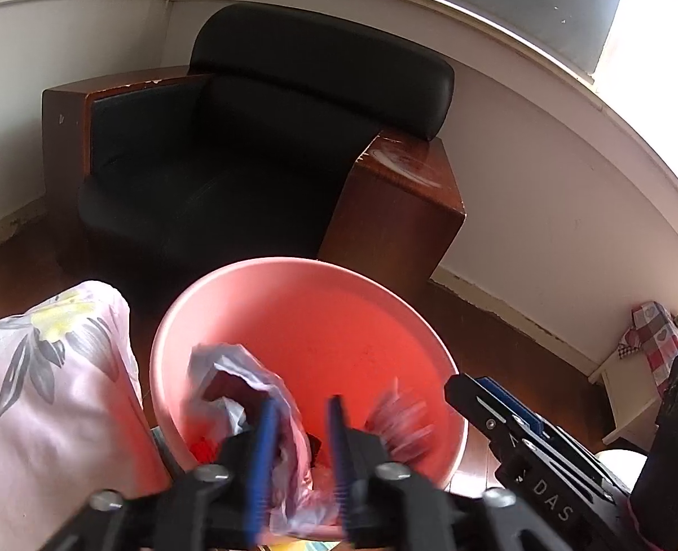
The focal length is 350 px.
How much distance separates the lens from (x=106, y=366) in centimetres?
19.3

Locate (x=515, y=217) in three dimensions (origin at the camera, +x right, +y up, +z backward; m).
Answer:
(0.650, 0.226, -1.153)

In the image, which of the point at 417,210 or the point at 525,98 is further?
the point at 525,98

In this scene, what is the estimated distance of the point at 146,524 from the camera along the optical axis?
0.184ft

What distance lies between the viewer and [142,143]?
73.4cm

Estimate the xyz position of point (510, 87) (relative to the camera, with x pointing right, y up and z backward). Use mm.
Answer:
(560, 618, -903)

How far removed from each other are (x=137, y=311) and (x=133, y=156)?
39.2 centimetres

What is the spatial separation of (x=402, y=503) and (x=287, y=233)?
0.61m

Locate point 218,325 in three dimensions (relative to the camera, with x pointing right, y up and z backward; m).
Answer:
(-0.098, -0.039, -0.269)

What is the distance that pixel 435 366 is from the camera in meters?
0.27

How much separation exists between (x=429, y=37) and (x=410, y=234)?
32.43 inches

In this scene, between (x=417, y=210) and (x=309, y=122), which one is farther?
(x=309, y=122)

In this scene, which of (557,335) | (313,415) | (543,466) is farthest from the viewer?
(557,335)

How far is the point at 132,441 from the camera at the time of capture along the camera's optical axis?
0.17 meters

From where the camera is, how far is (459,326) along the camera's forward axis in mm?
1227

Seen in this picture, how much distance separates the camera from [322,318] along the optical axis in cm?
32.6

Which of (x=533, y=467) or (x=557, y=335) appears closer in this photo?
(x=533, y=467)

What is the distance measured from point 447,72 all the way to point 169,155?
80.7 centimetres

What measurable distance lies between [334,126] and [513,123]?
0.61 metres

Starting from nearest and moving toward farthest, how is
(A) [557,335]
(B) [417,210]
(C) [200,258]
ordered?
1. (B) [417,210]
2. (C) [200,258]
3. (A) [557,335]

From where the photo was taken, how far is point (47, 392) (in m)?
0.15

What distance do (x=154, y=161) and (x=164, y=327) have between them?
688 millimetres

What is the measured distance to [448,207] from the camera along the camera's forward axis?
0.48 meters
